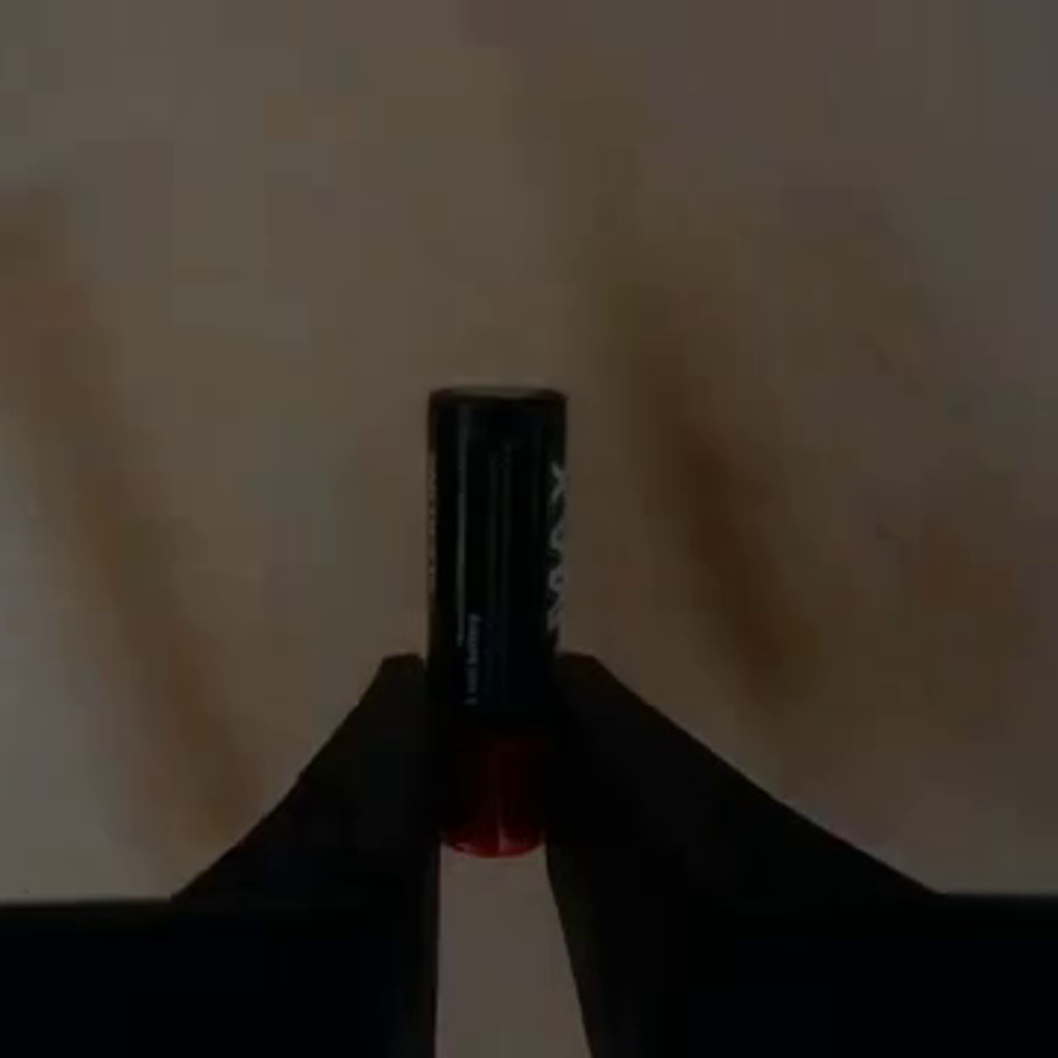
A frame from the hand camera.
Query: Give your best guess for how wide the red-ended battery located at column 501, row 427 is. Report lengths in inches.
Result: Best guess: 0.5 inches.
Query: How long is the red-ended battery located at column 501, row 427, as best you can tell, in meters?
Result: Roughly 0.047 meters.
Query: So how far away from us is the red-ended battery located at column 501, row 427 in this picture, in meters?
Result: Estimated at 0.090 meters.
